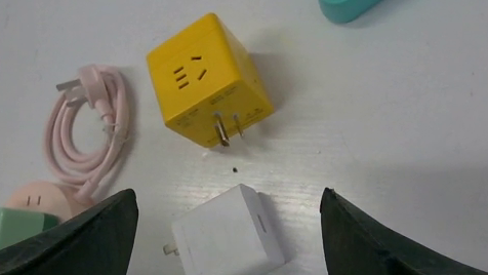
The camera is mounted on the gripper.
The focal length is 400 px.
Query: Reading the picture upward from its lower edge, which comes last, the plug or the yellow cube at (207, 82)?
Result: The yellow cube
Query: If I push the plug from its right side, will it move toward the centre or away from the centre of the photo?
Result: Away from the centre
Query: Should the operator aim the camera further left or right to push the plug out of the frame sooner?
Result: Right
